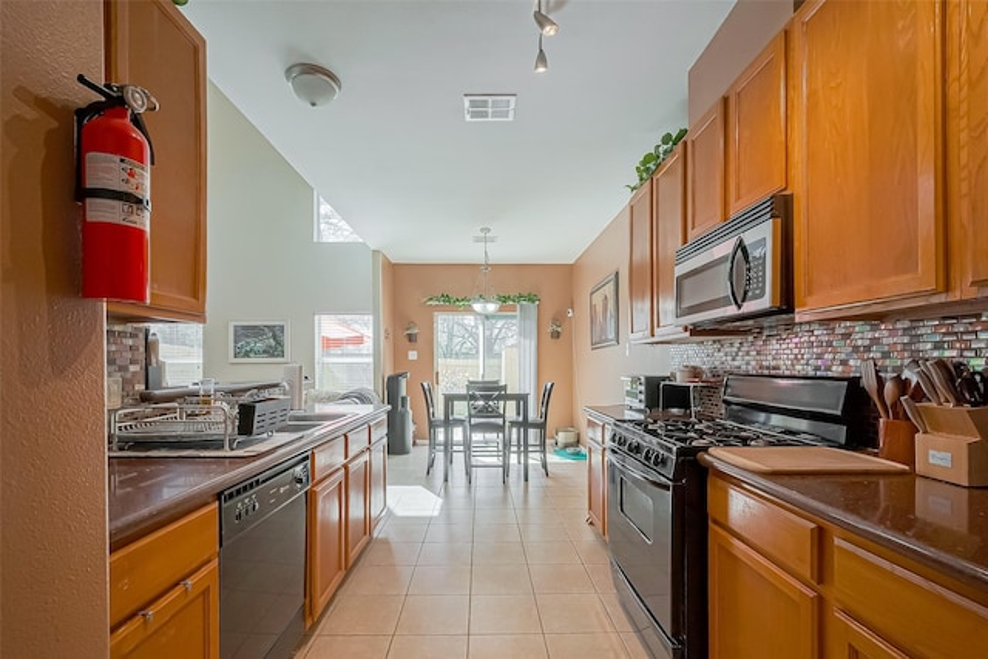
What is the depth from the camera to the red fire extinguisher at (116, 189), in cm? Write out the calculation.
Edges: (117, 83), (107, 300)
Real size across the line of sight ≈ 33.2 cm
Size in pixels = √((117 − 107)² + (300 − 83)²) = 217 px
Focal length ≈ 480 px
Depth = focal length × real size ÷ size in pixels = 480 × 33.2 ÷ 217 = 73.4 cm
